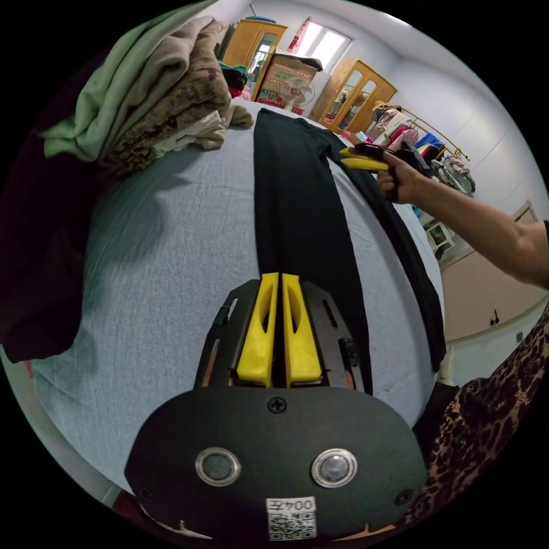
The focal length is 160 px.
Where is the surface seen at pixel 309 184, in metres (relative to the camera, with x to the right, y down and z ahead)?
(0.080, -0.242, 0.364)

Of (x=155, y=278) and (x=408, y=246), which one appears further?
(x=408, y=246)

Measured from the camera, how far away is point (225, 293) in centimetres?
20.8

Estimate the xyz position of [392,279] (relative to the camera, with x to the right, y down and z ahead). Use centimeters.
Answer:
(29.9, -0.2, 36.0)

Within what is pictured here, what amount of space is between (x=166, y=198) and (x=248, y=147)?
0.949ft

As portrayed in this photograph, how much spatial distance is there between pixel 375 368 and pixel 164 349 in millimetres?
344

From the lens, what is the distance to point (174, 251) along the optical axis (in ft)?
0.659

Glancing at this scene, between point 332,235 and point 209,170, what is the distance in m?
0.299

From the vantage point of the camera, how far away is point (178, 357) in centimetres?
15.9

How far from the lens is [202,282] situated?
20.2 cm

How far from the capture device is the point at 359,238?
0.360 metres

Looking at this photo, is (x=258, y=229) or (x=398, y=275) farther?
(x=398, y=275)

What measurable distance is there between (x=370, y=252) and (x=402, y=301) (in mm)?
161

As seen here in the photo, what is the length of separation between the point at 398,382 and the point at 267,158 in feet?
2.072

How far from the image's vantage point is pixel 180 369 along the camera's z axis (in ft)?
0.508

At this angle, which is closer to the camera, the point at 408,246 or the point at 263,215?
the point at 263,215

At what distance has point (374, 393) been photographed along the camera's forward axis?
22.7 cm

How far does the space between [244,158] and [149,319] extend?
1.311 ft

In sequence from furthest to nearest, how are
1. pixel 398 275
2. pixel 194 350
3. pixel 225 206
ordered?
pixel 398 275, pixel 225 206, pixel 194 350

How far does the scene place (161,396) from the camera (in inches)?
5.22

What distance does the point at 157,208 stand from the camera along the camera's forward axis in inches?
8.32

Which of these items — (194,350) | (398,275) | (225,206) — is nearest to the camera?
(194,350)

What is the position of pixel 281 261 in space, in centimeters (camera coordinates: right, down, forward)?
(0.6, -3.0, 25.2)
